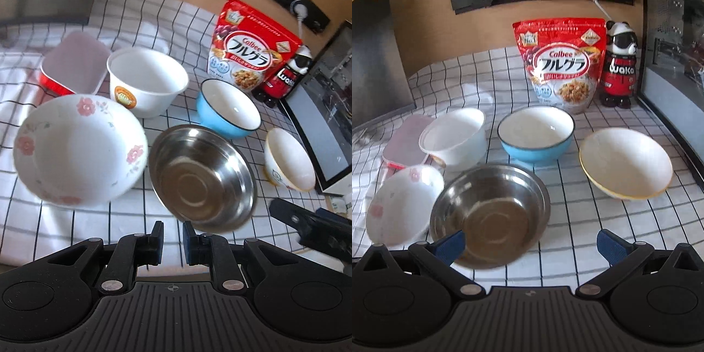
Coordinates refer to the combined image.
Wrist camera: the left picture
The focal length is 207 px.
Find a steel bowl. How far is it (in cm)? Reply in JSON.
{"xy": [202, 177], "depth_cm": 33.3}
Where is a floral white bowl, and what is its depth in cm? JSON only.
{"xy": [79, 149], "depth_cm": 27.4}
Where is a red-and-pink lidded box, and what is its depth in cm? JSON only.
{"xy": [74, 63], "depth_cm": 31.3}
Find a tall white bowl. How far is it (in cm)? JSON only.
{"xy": [146, 81], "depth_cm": 38.7}
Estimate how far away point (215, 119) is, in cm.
34.8
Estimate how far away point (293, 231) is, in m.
0.378
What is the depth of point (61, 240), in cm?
21.7
